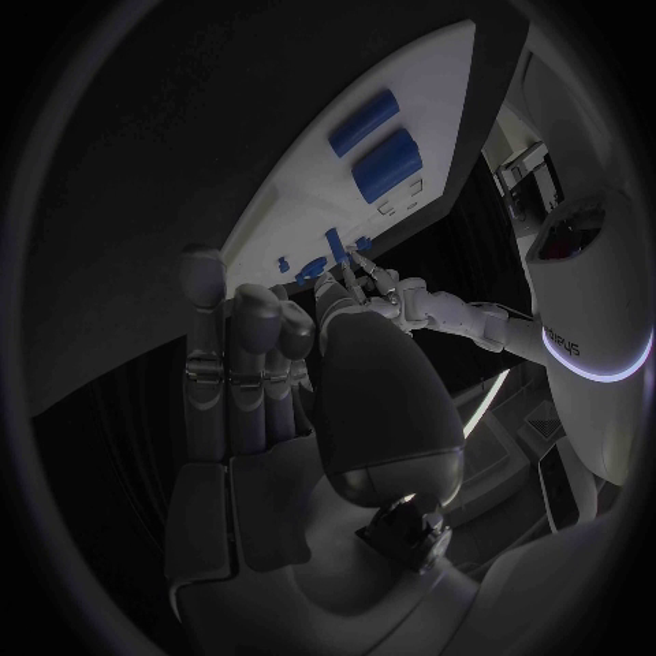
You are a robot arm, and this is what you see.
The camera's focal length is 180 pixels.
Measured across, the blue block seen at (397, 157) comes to 0.028 m.
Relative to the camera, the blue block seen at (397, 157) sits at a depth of 0.109 m.
